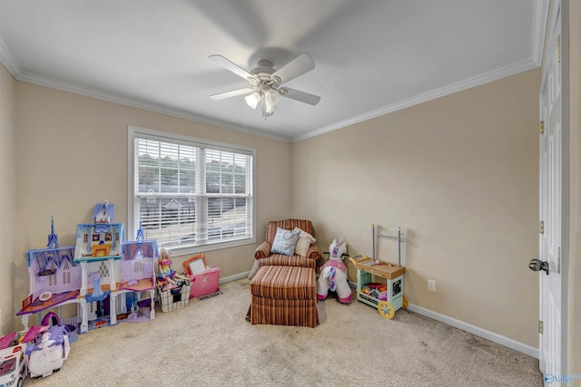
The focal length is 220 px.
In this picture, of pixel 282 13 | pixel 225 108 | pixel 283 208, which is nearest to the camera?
pixel 282 13

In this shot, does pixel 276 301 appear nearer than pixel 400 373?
No

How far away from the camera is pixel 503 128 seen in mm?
1958

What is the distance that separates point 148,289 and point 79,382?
0.86 metres

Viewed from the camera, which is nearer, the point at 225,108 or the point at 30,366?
the point at 30,366

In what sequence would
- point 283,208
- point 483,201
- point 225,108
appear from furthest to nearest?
point 283,208 > point 225,108 > point 483,201

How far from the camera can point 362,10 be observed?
1342 mm

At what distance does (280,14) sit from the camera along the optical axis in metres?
1.38

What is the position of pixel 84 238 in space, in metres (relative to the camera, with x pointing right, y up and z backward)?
(-2.08, -0.46, -2.20)

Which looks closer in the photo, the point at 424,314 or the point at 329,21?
the point at 329,21

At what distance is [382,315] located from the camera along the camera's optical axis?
2416 millimetres

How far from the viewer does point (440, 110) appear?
234 centimetres

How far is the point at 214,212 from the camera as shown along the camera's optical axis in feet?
11.2

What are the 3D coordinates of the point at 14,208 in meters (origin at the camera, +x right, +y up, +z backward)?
(-2.54, -0.13, -2.00)

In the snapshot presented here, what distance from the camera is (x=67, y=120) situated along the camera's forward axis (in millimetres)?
2256

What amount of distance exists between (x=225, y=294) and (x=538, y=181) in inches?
137

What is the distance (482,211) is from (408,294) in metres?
1.21

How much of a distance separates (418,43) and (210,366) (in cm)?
296

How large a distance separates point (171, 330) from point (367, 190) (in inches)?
110

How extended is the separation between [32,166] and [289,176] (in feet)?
10.7

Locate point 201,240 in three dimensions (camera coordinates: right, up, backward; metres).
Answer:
(-1.31, -0.70, -3.22)

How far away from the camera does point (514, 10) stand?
53.0 inches

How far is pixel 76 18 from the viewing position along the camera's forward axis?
1427mm
